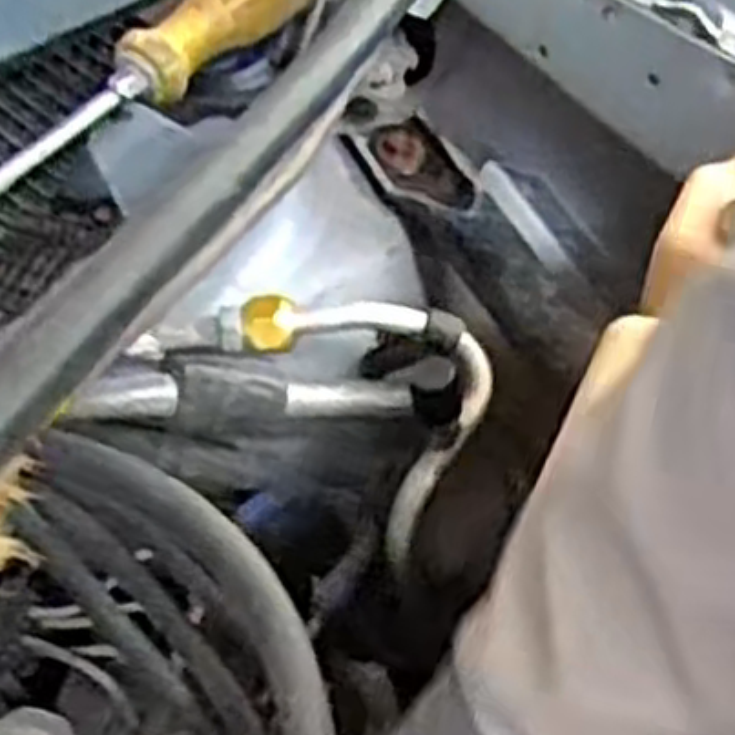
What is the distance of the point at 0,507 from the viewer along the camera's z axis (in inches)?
16.88

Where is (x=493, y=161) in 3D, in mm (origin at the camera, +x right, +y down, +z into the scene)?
(70, -113, 720)

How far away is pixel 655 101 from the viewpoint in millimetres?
615

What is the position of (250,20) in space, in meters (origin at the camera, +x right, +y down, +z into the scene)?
(-0.046, -0.140, 0.549)

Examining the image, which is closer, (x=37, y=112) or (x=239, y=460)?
(x=37, y=112)

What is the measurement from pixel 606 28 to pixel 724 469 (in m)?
0.366

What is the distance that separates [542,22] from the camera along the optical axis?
62.7 centimetres

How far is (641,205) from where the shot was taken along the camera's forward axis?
68.1 centimetres

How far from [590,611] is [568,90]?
38.6 cm

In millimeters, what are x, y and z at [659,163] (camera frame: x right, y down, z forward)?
(144, -101, 637)

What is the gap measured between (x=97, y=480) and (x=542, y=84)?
13.15 inches

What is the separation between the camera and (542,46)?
0.636m

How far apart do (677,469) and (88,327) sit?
190 millimetres

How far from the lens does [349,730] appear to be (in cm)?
54.2

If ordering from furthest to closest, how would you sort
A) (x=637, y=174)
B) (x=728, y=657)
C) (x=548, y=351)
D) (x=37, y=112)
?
(x=637, y=174), (x=548, y=351), (x=37, y=112), (x=728, y=657)

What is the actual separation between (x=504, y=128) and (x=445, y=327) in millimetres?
161

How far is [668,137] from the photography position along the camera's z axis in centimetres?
62.2

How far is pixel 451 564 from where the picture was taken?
0.680 m

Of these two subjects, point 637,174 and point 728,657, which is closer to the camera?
point 728,657

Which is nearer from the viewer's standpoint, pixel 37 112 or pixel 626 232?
pixel 37 112

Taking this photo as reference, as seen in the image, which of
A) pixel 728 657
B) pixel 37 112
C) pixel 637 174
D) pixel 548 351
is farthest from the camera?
pixel 637 174

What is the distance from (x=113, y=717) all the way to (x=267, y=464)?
136mm

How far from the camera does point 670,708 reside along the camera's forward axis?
317 millimetres
